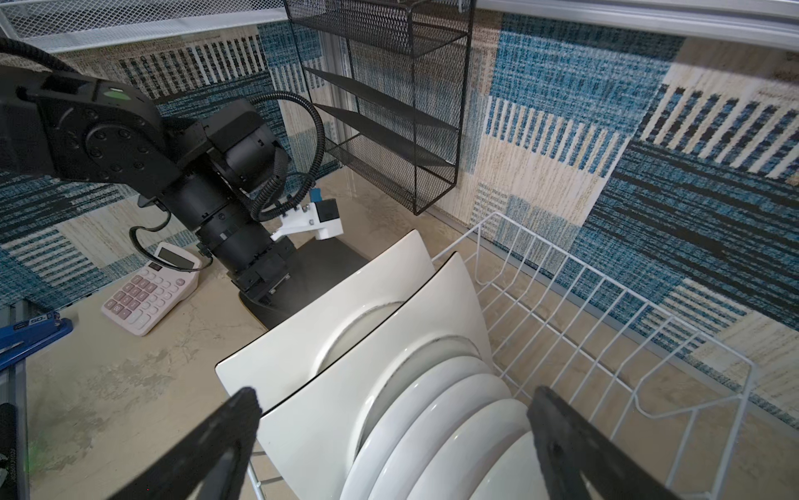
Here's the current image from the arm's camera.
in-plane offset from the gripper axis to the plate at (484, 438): 69 mm to the right / 128 mm down.
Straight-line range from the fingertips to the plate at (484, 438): 160 mm.
